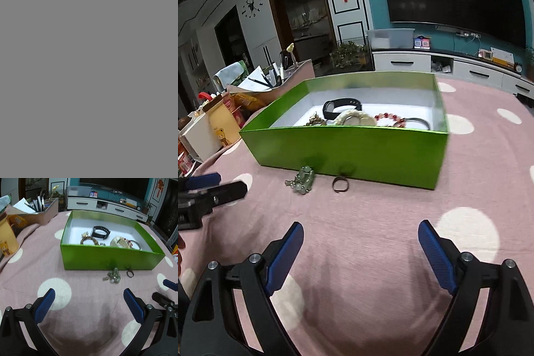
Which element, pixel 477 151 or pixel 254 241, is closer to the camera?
pixel 254 241

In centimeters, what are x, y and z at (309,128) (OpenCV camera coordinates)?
(-4.7, -4.9, 15.9)

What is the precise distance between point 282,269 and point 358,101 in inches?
11.74

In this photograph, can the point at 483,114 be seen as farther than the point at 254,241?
Yes

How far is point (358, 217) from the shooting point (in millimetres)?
167

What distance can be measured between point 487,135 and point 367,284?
282mm

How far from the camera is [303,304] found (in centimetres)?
11.5

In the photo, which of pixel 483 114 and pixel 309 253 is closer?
pixel 309 253

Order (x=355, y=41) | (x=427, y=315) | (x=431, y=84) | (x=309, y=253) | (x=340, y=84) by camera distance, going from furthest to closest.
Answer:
(x=355, y=41), (x=340, y=84), (x=431, y=84), (x=309, y=253), (x=427, y=315)

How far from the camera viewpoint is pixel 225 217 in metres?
0.197

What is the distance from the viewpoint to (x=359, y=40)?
1.530 m

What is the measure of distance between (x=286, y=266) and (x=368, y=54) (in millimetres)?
2067

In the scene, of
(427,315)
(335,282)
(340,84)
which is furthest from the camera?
(340,84)

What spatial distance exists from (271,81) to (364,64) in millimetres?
1598

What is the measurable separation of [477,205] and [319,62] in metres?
3.782

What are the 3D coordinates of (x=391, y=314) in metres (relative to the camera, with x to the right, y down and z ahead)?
(0.027, 0.110, 0.100)

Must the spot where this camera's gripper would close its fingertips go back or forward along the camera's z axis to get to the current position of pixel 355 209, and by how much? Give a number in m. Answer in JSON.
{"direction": "forward", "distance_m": 0.045}

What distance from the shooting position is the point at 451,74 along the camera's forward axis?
50.34 inches

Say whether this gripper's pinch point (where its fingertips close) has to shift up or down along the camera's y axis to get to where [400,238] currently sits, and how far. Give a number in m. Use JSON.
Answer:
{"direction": "down", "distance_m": 0.019}

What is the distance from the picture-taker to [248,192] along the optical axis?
0.727 feet

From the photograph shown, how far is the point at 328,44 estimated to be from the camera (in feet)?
9.498

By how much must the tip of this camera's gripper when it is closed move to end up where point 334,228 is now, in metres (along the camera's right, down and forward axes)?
(-0.028, 0.014, 0.035)

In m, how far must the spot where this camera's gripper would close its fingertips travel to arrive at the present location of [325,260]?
0.055

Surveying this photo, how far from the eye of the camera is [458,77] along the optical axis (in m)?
1.266

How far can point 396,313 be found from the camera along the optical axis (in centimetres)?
10.0

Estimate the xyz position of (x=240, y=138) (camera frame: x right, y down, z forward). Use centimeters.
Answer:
(-30.9, -10.4, 36.5)

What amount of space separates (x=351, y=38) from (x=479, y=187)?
7.223 ft
